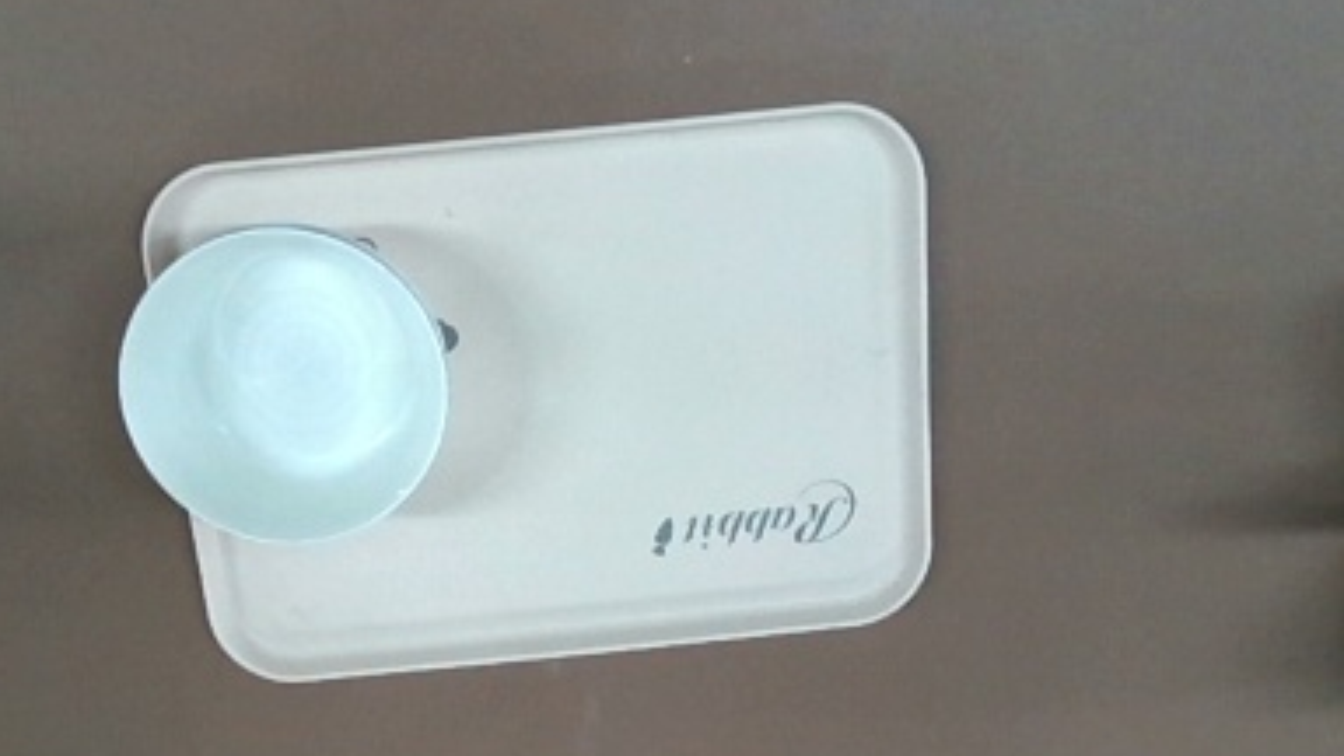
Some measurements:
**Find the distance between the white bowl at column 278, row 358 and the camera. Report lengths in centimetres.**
about 53.3 centimetres

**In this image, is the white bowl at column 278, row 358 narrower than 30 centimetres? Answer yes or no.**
yes

